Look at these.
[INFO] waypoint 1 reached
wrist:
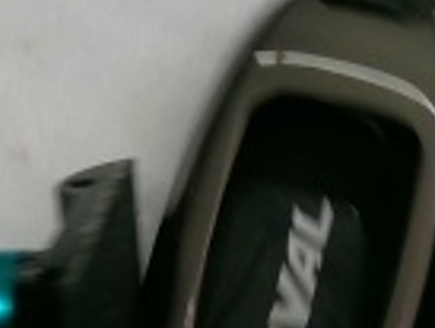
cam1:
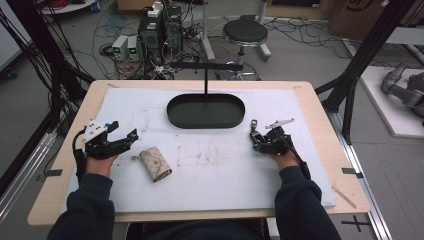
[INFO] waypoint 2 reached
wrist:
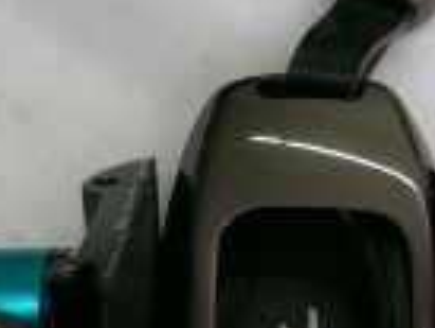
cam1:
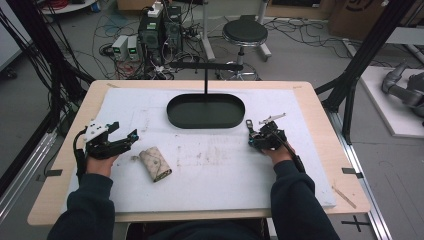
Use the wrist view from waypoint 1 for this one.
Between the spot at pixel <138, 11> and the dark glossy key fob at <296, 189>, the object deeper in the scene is the spot at pixel <138, 11>.
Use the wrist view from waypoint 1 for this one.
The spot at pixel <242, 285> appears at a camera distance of 9 centimeters.
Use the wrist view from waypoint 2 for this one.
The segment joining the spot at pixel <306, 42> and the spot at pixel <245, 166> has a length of 3 centimeters.
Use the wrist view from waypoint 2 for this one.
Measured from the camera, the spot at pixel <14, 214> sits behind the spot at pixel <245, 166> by 2 centimeters.
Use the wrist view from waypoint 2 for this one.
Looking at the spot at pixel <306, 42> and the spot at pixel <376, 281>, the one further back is the spot at pixel <306, 42>.
